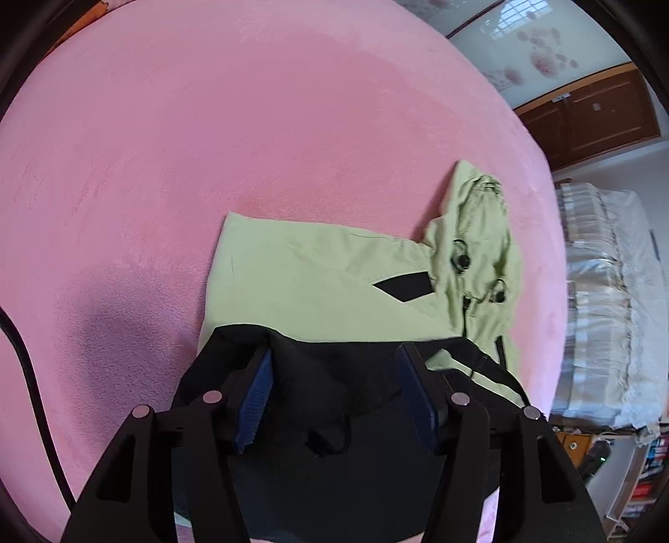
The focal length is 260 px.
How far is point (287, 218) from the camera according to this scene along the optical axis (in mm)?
207

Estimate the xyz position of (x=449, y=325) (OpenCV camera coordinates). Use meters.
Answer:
(0.130, 0.047, 0.265)

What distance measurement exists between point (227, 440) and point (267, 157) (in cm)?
21.5

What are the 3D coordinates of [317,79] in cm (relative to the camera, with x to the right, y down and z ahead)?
(-1.9, -25.4, 24.8)

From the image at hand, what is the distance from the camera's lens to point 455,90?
0.456 meters

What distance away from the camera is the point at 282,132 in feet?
0.704

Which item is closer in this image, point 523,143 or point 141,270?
point 141,270

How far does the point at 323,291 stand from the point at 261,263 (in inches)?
2.12

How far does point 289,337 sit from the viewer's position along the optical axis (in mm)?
183

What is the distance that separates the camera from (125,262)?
139 mm

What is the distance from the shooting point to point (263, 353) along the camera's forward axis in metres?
0.109

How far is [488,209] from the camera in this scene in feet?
1.075

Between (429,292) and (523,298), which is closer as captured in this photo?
(429,292)

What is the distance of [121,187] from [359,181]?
0.223 metres

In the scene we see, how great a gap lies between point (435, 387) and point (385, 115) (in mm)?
342

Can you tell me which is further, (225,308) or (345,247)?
(345,247)

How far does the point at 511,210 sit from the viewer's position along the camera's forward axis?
445mm
